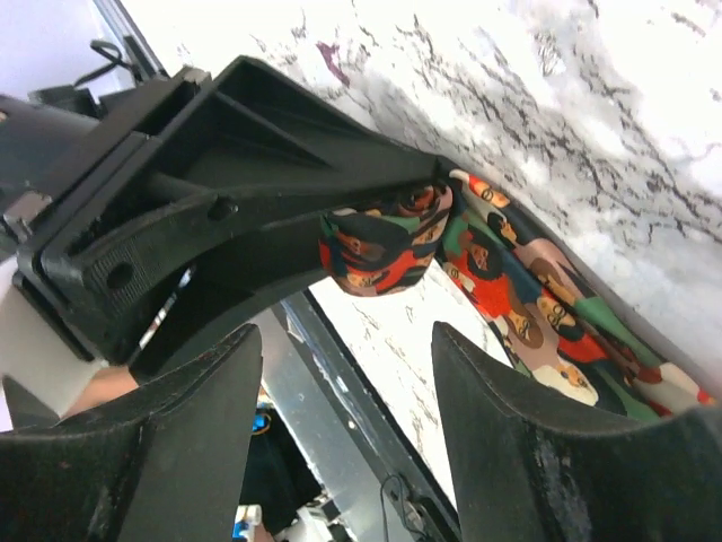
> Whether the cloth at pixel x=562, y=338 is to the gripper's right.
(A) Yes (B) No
(A) Yes
